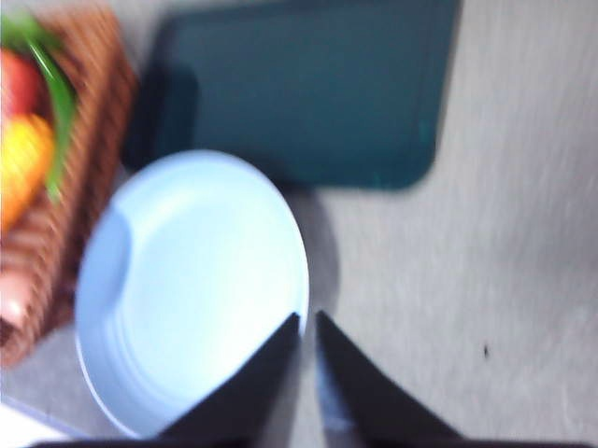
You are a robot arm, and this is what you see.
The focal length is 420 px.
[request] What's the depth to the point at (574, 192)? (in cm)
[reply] 22 cm, roughly.
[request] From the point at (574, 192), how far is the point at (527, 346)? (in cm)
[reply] It's about 8 cm.
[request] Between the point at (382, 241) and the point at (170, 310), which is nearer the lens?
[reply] Pretty sure it's the point at (382, 241).
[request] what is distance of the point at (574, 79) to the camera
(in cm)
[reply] It's about 23 cm away.
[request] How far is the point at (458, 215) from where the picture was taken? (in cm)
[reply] Approximately 24 cm.
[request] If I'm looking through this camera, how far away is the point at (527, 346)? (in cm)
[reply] Depth: 22 cm.
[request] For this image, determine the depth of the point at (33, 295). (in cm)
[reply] Its depth is about 29 cm.
